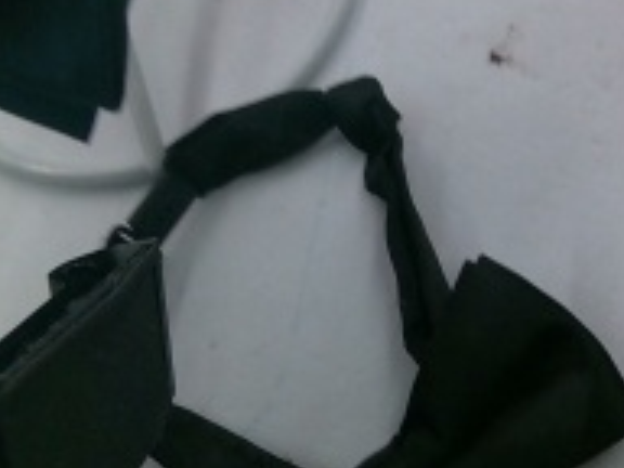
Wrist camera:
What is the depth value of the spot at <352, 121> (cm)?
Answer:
17.5
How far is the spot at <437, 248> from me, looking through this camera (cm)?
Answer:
16.9
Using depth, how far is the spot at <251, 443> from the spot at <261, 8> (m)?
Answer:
0.120
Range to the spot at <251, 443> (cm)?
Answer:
15.9
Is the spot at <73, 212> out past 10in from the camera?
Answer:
No
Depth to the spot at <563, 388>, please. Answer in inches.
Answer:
5.4
